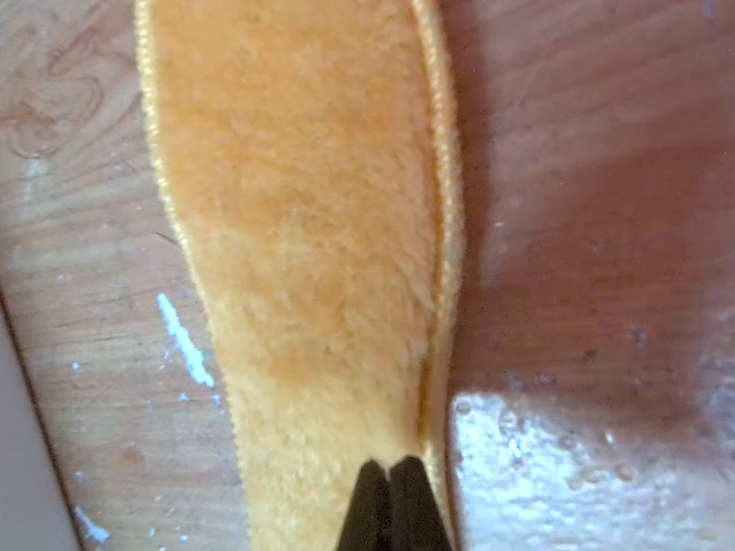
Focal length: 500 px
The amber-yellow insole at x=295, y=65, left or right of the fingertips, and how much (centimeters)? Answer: Left: 2.1 centimeters
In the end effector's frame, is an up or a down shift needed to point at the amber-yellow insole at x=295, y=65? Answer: Up
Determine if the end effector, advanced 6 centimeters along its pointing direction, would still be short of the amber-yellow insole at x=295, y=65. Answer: No
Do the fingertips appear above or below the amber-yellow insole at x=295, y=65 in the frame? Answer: Below
